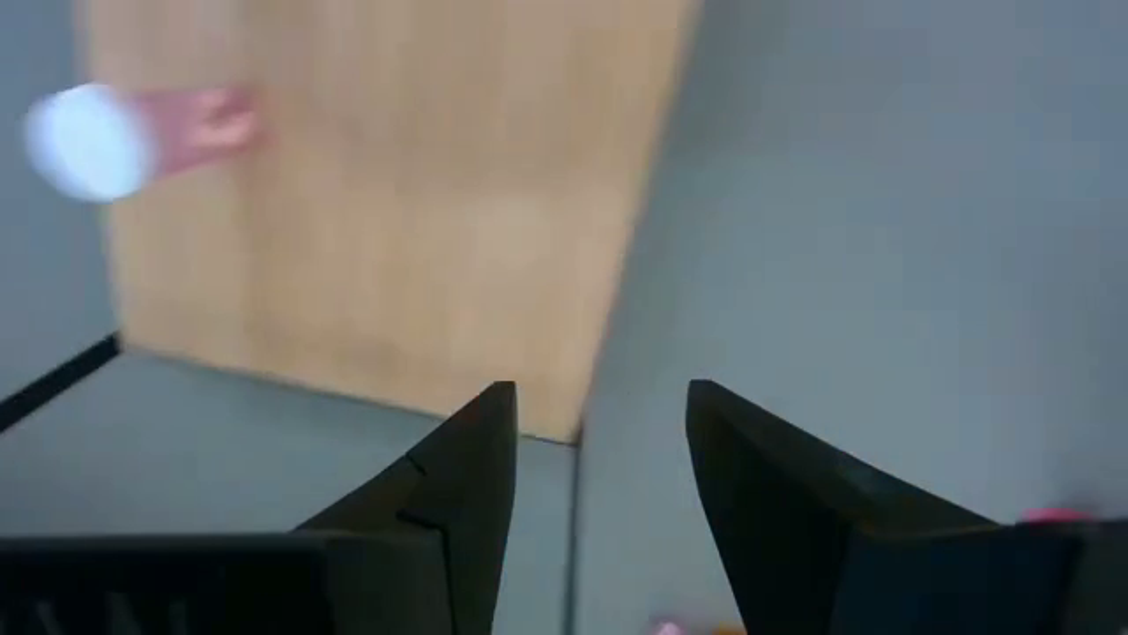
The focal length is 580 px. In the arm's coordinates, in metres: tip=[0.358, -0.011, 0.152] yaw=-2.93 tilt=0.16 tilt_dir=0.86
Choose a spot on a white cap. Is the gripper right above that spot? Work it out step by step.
White cap: at (92, 147)
Spot straight below the gripper: (630, 236)
Error right in the picture ≈ -0.134 m
Error up in the picture ≈ 0.040 m
Picture right, in the arm's axes = (cos(yaw), sin(yaw)) = (cos(-2.93), sin(-2.93)) = (-0.978, -0.210)
Picture up, in the arm's axes = (-sin(yaw), cos(yaw)) = (0.210, -0.978)
Move = error right * picture right + error up * picture up = -0.134 * (-0.978, -0.210) + 0.040 * (0.210, -0.978) = (0.139, -0.011) m
New position = tip + move = (0.358, -0.011) + (0.139, -0.011) = (0.497, -0.022) m
Distance to move = sqrt(0.139^2 + (-0.011)^2) = 0.139 m
Lined up (within 0.02 m)? 0.139 >= 0.02, so no
